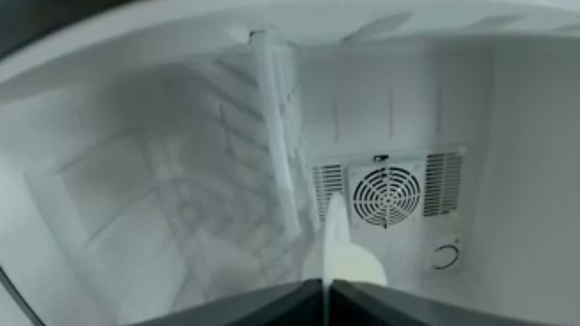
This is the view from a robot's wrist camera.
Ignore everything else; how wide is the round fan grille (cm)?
8.1 centimetres

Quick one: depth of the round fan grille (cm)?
30.3 centimetres

